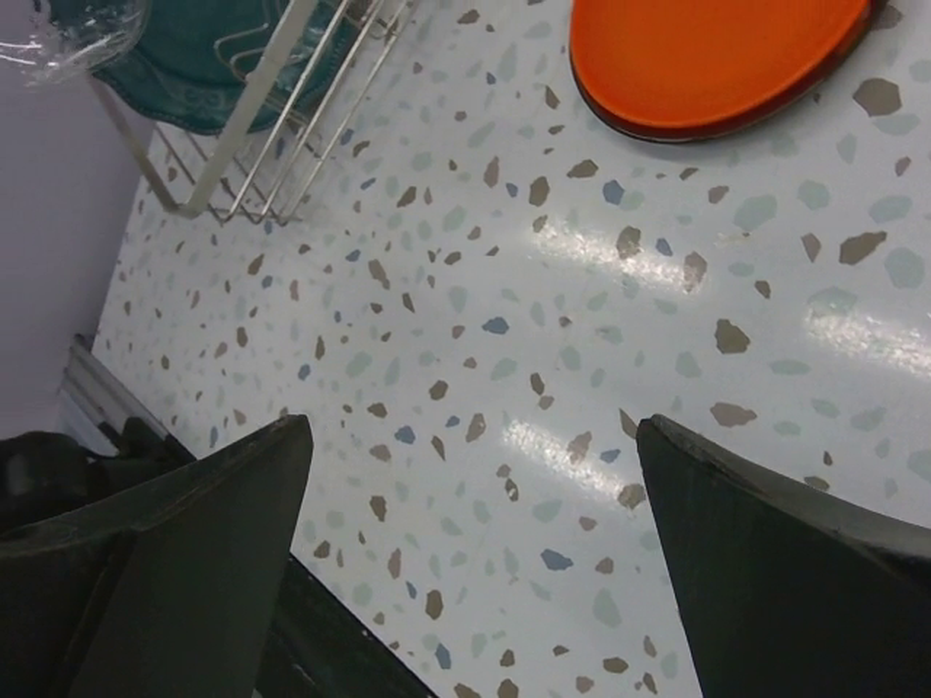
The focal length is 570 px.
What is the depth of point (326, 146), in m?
0.48
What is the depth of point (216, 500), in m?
0.10
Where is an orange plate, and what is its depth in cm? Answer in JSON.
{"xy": [666, 69], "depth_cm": 30.6}
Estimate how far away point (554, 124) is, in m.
0.36
